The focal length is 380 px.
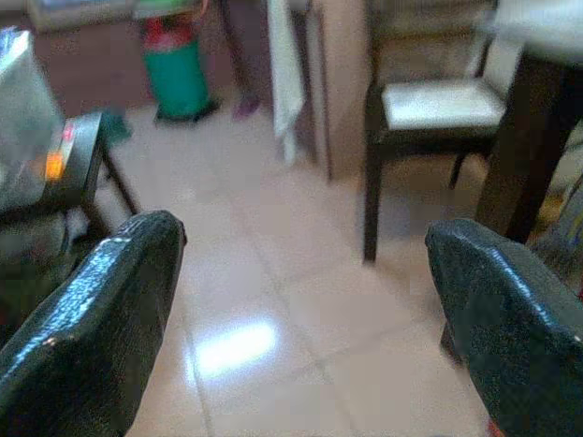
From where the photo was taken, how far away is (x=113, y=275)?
0.066 metres

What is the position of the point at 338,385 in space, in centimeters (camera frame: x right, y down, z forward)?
(10.3, 36.8, 83.9)

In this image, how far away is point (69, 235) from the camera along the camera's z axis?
1077 mm

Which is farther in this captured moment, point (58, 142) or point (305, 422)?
point (58, 142)

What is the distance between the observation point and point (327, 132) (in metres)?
1.272

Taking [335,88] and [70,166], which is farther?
[335,88]

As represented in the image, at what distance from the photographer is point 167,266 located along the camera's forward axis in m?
0.087

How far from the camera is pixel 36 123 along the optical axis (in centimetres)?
85.7

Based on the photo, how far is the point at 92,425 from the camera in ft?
0.205

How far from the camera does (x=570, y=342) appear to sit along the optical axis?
0.056 meters

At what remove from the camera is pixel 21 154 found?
771 mm

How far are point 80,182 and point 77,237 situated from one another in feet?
1.001

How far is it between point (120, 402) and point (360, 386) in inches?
33.54

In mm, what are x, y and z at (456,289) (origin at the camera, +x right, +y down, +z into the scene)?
(37, 16, 86)

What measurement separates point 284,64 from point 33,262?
0.937 metres

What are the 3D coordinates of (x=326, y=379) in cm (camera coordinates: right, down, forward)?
(7.7, 36.0, 85.0)

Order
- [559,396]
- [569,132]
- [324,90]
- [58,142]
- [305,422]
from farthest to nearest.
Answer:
[324,90] → [58,142] → [305,422] → [569,132] → [559,396]

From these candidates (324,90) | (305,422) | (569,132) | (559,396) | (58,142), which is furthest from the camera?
(324,90)

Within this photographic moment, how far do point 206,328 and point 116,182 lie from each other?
521mm

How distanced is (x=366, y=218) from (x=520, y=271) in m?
0.929

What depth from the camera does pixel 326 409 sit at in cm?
80.9
